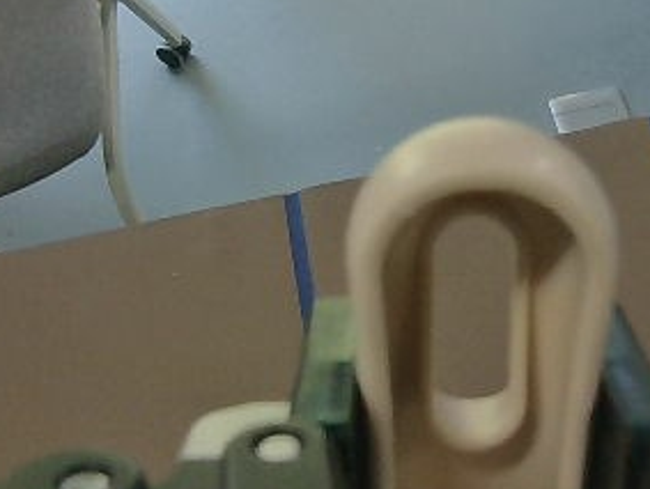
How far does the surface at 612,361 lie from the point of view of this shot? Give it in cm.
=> It's 13.5 cm away.
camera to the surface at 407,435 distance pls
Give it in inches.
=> That's 5.9 in.
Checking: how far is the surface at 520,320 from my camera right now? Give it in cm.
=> Roughly 14.5 cm.
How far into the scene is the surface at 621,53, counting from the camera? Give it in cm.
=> That's 172.9 cm.
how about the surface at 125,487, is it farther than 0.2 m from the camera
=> No
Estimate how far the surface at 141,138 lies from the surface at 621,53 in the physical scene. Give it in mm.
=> 814 mm
